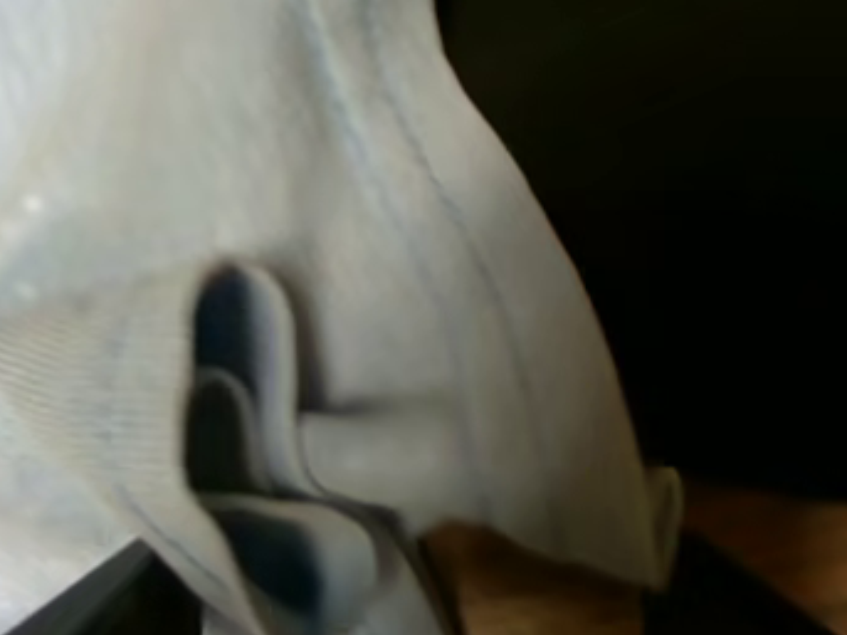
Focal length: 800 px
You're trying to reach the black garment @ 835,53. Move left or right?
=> Right
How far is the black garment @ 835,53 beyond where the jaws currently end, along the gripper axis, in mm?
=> About 21 mm
